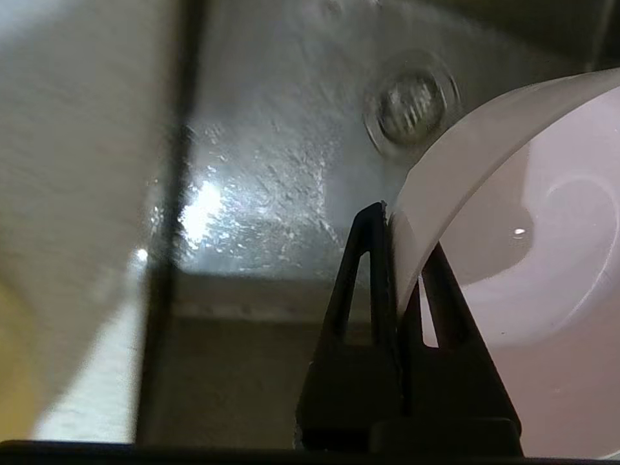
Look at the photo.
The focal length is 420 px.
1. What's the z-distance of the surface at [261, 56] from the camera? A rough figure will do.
Approximately 422 millimeters.
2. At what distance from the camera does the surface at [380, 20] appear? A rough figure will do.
The depth is 439 millimeters.
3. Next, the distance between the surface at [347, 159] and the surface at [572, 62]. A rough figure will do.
That's roughly 312 millimeters.
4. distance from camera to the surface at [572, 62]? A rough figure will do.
497 millimeters, roughly.
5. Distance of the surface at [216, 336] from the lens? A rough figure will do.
It's roughly 470 millimeters from the lens.
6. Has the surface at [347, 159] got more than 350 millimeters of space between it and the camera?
Yes.
